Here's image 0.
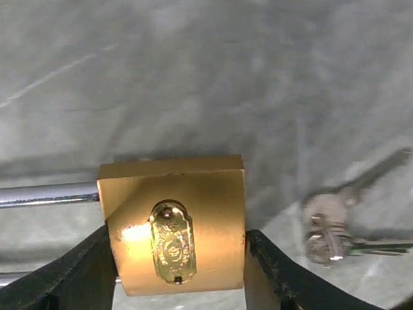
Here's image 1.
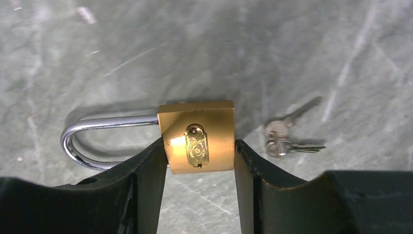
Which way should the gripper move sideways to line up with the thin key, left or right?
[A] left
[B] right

[B]

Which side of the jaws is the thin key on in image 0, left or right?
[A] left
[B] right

[B]

